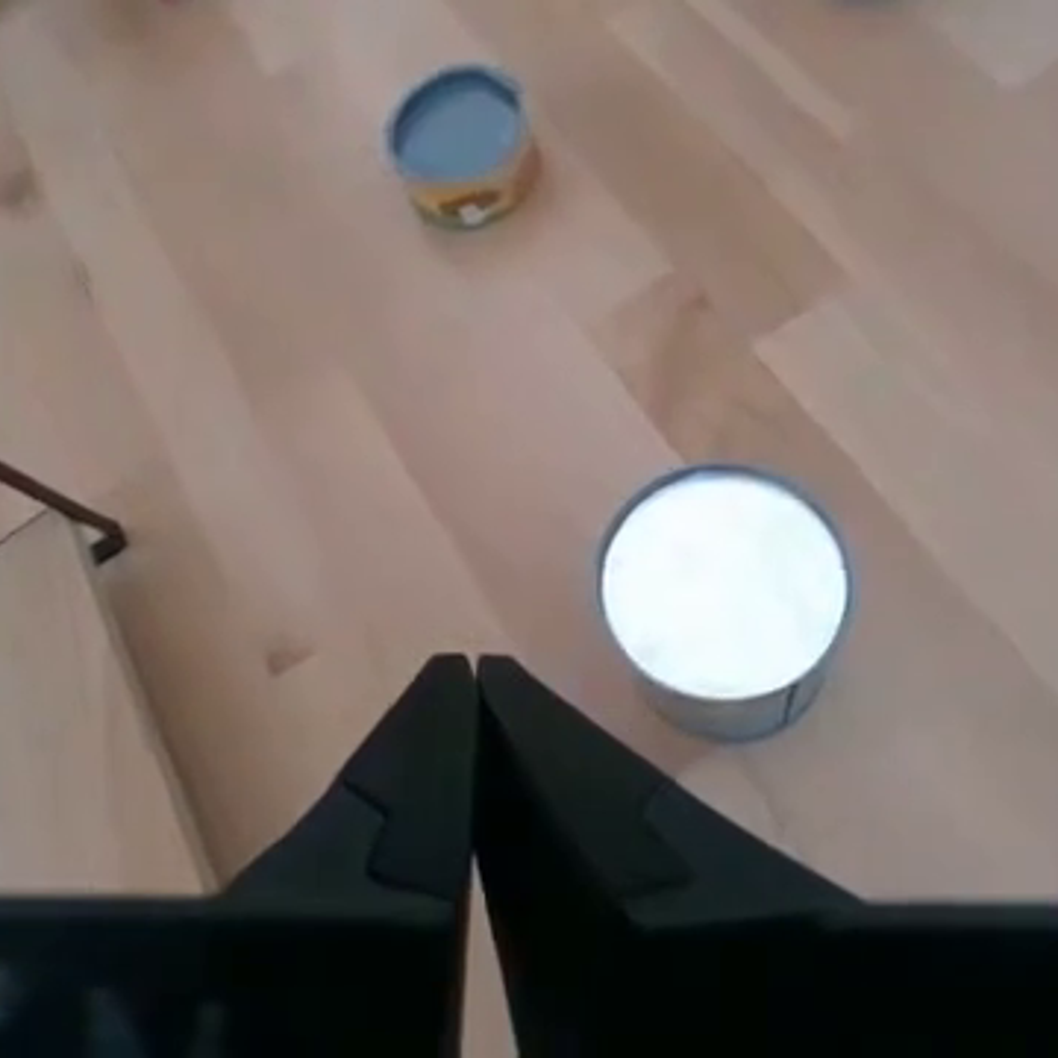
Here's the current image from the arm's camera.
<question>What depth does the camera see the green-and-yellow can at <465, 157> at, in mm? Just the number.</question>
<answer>416</answer>
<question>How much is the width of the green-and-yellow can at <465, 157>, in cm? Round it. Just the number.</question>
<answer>6</answer>
